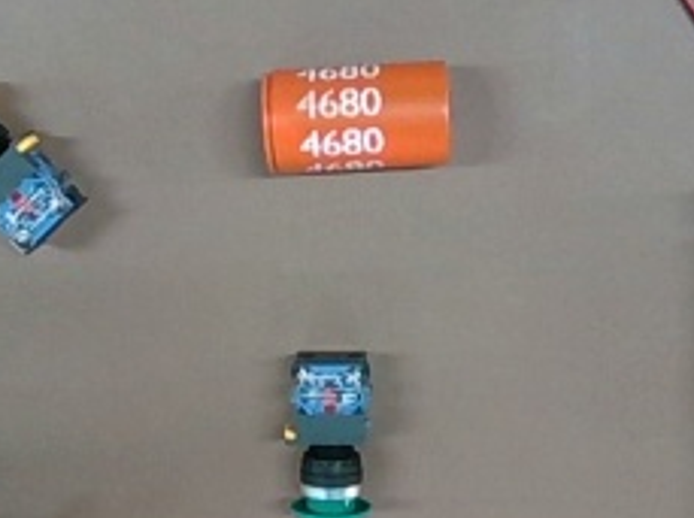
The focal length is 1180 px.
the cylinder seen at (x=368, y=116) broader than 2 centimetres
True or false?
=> true
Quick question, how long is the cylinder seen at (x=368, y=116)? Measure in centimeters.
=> about 7.8 centimetres
